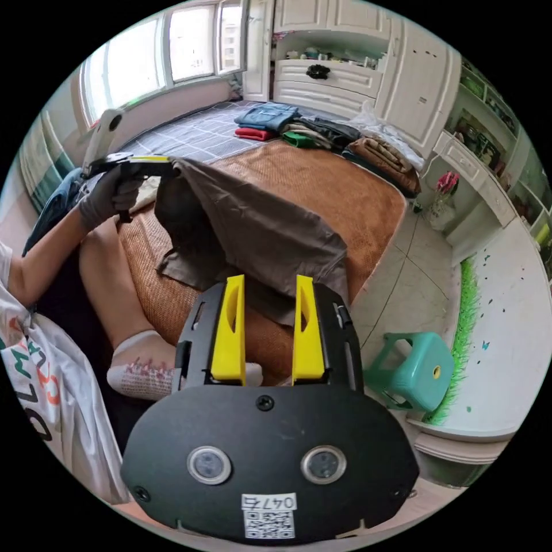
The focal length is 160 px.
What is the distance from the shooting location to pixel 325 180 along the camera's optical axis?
19.24 inches

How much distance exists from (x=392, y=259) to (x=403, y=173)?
2.332 feet

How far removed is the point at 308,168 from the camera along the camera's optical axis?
52.1 cm

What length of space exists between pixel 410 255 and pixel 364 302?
679mm

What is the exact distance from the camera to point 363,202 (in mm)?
449

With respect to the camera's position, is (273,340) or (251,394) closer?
(251,394)

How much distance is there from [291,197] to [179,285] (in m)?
0.363

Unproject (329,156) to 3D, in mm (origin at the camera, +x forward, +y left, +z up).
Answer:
(587, -236, 557)

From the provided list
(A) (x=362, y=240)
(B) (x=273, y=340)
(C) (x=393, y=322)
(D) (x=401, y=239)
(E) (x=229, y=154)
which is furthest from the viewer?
(D) (x=401, y=239)

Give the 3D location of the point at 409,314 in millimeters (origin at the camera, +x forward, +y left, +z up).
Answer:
(845, -875, -233)

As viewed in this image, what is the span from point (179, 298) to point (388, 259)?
1.252m

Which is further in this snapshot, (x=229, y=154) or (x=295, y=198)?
(x=229, y=154)

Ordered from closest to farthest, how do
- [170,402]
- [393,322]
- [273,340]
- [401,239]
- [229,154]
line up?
[170,402] → [273,340] → [229,154] → [393,322] → [401,239]

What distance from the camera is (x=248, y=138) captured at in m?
0.641

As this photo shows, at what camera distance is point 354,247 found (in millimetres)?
357

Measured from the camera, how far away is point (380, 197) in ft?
1.567

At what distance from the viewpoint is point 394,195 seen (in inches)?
19.66

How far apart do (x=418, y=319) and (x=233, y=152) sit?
4.727ft

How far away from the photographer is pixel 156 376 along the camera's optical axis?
16.2 centimetres

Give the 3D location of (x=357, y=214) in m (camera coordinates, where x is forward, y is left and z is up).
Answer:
(0.415, -0.231, 0.186)

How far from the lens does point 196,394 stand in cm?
4.4

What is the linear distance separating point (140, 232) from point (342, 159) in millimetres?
833

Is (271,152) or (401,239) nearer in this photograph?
(271,152)
